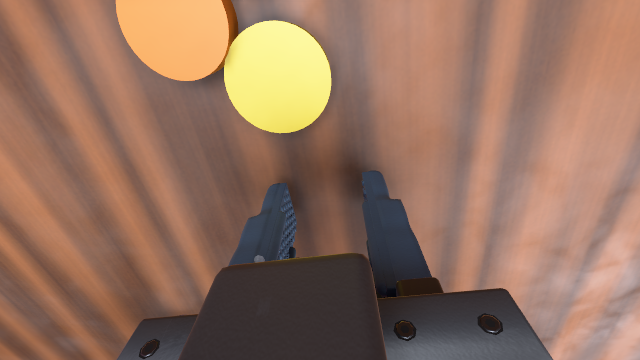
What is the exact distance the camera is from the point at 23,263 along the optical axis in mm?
202

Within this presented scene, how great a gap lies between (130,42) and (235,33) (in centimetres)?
4.3

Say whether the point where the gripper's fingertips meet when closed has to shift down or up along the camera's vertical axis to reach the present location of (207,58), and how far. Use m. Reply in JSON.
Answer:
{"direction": "up", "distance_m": 0.061}

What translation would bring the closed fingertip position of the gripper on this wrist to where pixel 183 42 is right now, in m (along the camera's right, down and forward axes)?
(-0.060, -0.067, -0.043)

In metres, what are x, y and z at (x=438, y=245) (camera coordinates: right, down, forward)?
(0.077, 0.043, 0.183)

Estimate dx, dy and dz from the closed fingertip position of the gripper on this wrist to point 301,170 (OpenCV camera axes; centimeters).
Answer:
(-1.5, -1.6, 0.1)

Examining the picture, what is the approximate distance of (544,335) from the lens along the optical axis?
227 mm

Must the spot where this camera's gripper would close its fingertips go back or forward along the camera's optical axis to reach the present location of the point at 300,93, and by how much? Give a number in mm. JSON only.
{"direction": "back", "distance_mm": 30}

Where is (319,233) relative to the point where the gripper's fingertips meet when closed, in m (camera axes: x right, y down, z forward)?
(-0.005, 0.024, 0.023)

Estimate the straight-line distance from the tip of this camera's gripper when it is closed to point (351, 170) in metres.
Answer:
0.021

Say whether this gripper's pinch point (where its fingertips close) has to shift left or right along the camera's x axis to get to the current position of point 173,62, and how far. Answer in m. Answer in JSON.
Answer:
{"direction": "left", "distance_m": 0.066}

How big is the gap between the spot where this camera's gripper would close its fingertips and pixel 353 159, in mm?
26

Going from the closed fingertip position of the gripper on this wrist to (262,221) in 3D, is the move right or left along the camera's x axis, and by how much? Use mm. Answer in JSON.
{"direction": "left", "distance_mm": 29}

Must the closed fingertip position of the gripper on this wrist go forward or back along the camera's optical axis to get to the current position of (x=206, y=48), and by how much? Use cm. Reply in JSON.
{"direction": "back", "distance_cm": 4.2}

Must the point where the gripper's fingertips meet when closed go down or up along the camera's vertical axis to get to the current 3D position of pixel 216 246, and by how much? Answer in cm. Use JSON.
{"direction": "down", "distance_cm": 3.4}

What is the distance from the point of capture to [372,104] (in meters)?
0.140

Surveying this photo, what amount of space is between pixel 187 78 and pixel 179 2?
0.093 feet

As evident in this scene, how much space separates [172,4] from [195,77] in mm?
27

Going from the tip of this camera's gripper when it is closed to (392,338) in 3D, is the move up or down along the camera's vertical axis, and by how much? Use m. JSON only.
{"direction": "down", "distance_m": 0.024}

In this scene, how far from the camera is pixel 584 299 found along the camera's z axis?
205 mm
